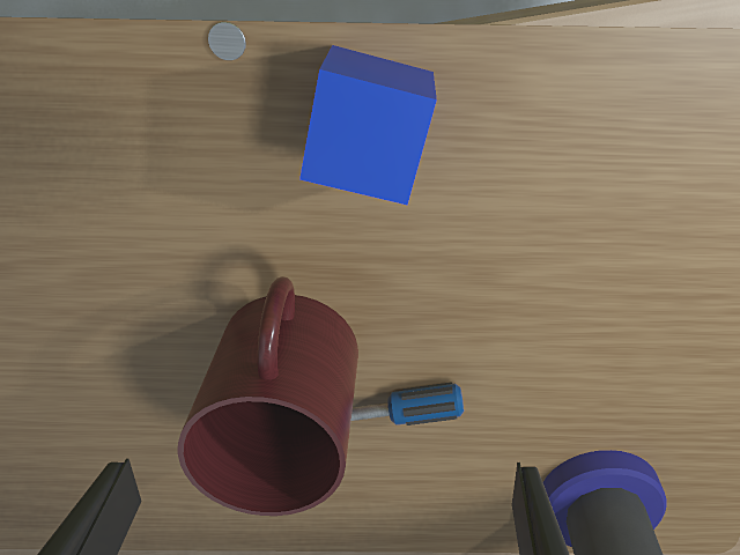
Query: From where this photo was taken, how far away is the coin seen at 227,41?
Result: Estimated at 32.3 centimetres.
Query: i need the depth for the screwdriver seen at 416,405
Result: The screwdriver seen at 416,405 sits about 41.4 centimetres away.
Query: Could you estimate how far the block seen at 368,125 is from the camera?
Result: Around 28.9 centimetres.
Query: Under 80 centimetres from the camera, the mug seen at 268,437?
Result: yes
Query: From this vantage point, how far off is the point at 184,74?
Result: 33.5 centimetres.
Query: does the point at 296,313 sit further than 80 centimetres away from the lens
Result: no
